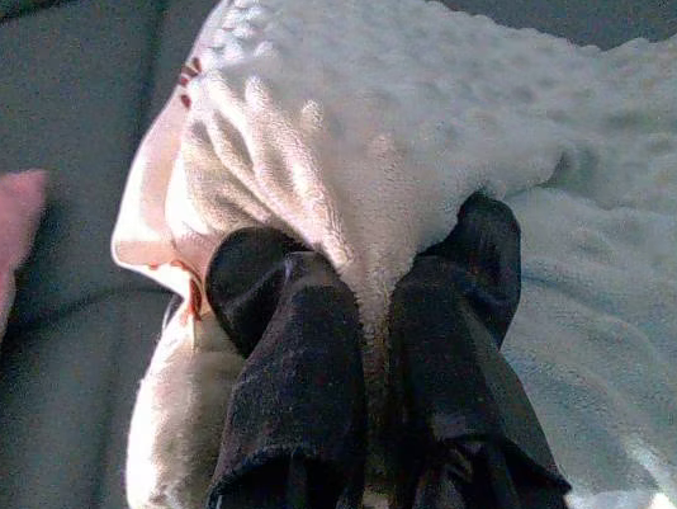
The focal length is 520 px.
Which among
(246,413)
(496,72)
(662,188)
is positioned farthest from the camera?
(496,72)

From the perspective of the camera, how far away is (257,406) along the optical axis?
6.1 centimetres

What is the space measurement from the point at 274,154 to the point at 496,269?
0.05m

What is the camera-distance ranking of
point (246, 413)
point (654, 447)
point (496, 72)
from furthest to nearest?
1. point (496, 72)
2. point (654, 447)
3. point (246, 413)

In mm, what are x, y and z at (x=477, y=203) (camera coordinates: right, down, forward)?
(27, -10, 100)

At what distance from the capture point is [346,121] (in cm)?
10.8

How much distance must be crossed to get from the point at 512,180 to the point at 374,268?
4.8cm

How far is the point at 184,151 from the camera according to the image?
0.406ft

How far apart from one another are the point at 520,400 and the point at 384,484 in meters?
0.03

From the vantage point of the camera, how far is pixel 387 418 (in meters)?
0.07

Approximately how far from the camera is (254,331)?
9.5cm

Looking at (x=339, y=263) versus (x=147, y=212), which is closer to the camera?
(x=339, y=263)

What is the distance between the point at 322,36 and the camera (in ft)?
0.53

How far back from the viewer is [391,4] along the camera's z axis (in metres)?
0.20

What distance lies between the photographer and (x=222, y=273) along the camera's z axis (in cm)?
9.8

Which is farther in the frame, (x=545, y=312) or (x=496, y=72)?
(x=496, y=72)

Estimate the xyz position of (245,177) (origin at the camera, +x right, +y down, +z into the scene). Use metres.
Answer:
(-0.020, -0.017, 0.112)

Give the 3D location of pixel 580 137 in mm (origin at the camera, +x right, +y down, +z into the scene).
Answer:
(68, -33, 144)

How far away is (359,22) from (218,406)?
14.4 centimetres

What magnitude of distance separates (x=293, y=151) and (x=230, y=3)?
5.06 inches

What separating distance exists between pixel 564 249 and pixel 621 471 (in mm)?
46

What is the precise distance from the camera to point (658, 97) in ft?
0.54

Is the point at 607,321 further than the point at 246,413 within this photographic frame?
Yes
